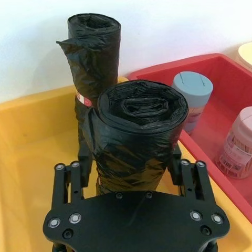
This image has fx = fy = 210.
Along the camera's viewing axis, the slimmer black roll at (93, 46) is 16.5 cm out.
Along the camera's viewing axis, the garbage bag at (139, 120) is 11.0 cm out.
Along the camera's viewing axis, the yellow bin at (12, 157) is 25.7 cm out.
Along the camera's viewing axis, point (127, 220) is 10.0 cm out.
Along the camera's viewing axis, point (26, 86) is 23.6 cm out.
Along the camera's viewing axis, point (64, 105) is 26.5 cm out.
